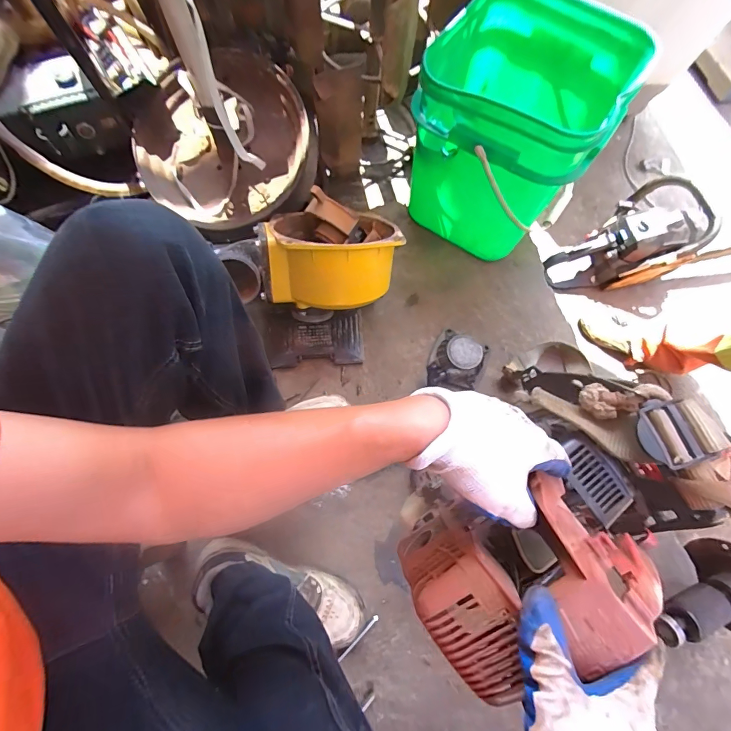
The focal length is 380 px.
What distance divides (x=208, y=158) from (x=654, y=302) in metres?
1.149

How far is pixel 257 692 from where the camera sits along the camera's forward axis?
366 millimetres

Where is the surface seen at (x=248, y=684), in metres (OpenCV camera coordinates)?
(-0.116, 0.315, 0.376)

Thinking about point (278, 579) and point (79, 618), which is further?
point (278, 579)

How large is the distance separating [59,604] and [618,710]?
0.428 meters

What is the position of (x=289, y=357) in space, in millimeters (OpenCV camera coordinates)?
(-152, -19, 750)

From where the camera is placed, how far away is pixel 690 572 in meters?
0.660

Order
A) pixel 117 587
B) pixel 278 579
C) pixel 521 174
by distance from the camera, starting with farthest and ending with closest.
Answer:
pixel 521 174
pixel 278 579
pixel 117 587

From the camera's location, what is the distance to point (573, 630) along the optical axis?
25.6 cm

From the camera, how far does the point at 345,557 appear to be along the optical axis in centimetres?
66.4

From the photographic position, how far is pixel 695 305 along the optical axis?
1.015 meters

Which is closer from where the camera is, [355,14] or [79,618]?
[79,618]

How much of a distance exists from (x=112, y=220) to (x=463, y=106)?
525mm

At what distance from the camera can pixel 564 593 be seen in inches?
10.22

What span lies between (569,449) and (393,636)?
466 mm

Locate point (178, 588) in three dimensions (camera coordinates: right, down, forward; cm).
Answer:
(-31.5, 37.4, 63.7)

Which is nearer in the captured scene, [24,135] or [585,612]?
[585,612]

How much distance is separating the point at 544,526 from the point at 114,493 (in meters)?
0.311

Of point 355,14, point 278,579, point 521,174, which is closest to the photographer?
point 278,579

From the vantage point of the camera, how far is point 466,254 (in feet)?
2.786

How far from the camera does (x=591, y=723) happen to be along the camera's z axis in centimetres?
21.5

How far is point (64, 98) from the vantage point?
740 mm

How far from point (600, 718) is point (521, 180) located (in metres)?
0.665
